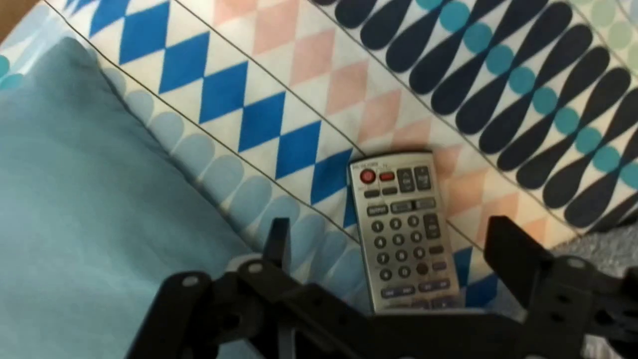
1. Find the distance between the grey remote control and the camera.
Estimated at 8.0 inches.
